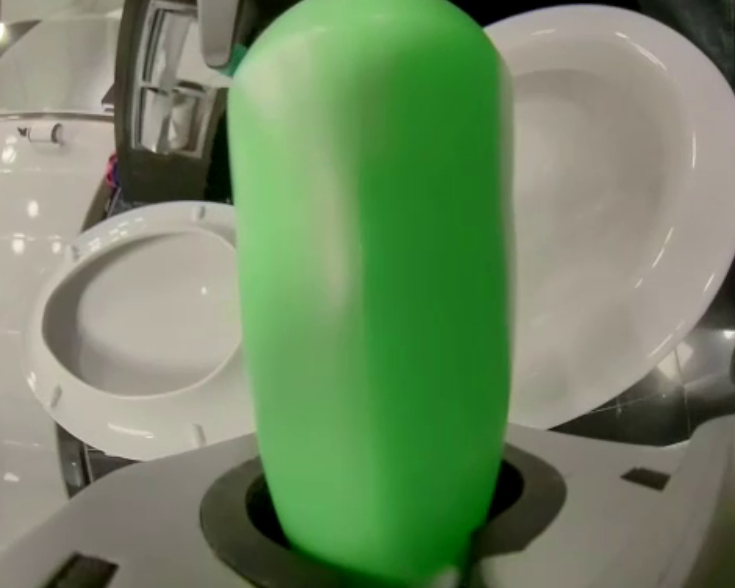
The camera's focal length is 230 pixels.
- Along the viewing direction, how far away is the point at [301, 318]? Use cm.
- 4.5cm.
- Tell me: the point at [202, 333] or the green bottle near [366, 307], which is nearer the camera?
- The green bottle near [366, 307].
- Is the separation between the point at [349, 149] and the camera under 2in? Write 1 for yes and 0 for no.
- 1
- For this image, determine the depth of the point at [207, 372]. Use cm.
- 26.8cm.
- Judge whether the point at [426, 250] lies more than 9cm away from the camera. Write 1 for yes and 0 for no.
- 0
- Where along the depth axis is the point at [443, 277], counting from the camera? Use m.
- 0.043m.
